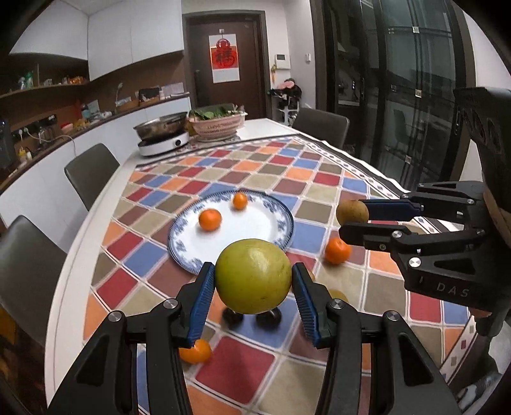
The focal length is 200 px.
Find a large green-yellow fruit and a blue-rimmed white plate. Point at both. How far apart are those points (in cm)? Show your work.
Large green-yellow fruit: pixel (252, 275), depth: about 9.3 cm
Blue-rimmed white plate: pixel (255, 228), depth: about 33.7 cm
Offset across the image: about 0.9 cm
Depth offset = 33.7 - 9.3 = 24.4 cm
Total distance = sqrt(offset across the image^2 + depth offset^2) = sqrt(0.9^2 + 24.4^2) = 24.4 cm
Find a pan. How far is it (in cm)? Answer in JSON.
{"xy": [162, 127], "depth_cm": 68.1}
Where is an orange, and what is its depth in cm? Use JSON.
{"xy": [195, 351], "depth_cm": 16.1}
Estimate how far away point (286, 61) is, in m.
1.813
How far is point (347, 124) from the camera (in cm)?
68.1
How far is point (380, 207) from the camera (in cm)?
13.6
